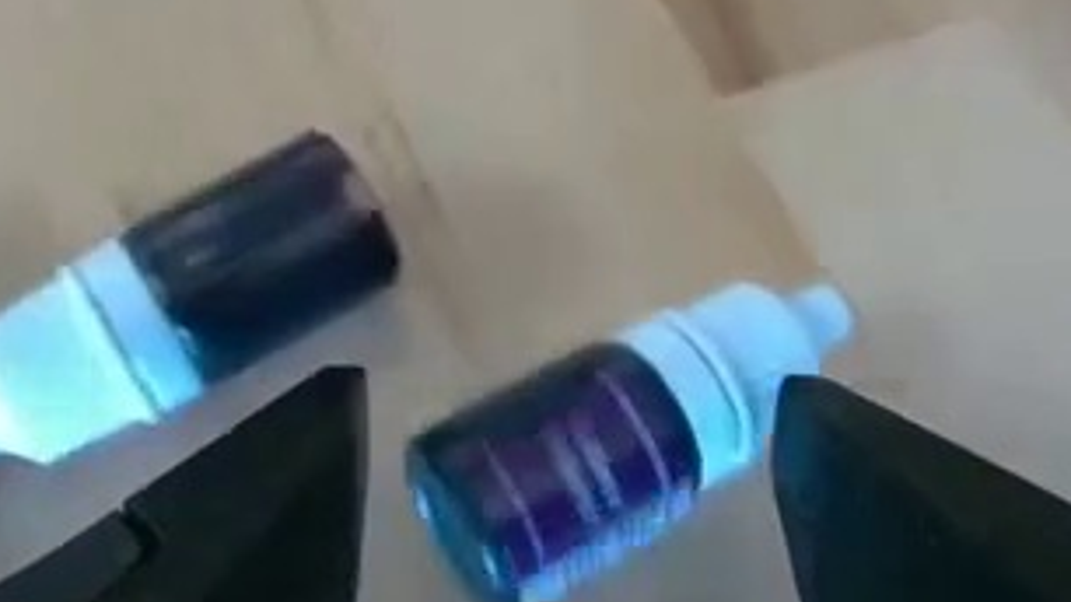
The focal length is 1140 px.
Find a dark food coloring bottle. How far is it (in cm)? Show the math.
Pixel: (565, 467)
Opposite edges: (597, 345), (689, 506)
Size in pixels = sqrt((689 - 597)**2 + (506 - 345)**2) = 185 px
Physical size ~ 2.0 cm
Distance from the camera = focal length * physical size / size in pixels = 1140 * 2.0 / 185 = 12.3 cm
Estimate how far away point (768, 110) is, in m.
0.173
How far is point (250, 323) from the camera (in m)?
0.128
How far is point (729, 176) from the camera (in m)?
0.166
